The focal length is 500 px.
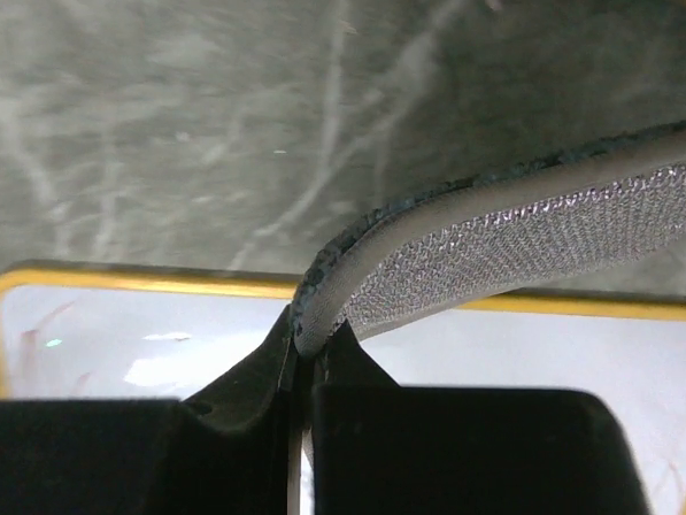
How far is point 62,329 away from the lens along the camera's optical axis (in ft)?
0.652

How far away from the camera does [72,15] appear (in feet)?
0.543

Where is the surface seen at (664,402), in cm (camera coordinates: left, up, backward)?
(-13.4, -6.1, -20.8)

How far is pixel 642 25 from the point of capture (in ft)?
0.547

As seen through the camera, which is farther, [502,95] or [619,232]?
[502,95]

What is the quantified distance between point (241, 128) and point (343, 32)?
0.156ft

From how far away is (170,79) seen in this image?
0.172 m

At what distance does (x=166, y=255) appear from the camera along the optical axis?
7.48 inches

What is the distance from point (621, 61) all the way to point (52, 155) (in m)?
0.204

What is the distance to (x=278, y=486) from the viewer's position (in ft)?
0.198

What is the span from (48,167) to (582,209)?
178mm

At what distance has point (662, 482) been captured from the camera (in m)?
0.219

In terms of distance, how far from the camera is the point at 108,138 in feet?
0.582

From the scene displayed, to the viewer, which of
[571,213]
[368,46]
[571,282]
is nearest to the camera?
[571,213]

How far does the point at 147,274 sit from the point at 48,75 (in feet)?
0.256

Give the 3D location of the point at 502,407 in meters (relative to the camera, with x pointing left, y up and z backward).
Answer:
(-0.010, -0.010, -0.033)

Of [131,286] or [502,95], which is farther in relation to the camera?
[131,286]

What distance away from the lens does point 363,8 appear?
0.542 ft

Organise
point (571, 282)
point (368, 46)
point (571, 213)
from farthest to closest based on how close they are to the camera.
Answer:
point (571, 282) → point (368, 46) → point (571, 213)

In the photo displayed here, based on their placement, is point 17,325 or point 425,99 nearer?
point 425,99

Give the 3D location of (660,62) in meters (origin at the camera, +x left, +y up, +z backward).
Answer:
(-0.109, 0.067, -0.170)

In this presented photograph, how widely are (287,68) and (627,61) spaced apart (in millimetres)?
117

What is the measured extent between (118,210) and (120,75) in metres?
0.048
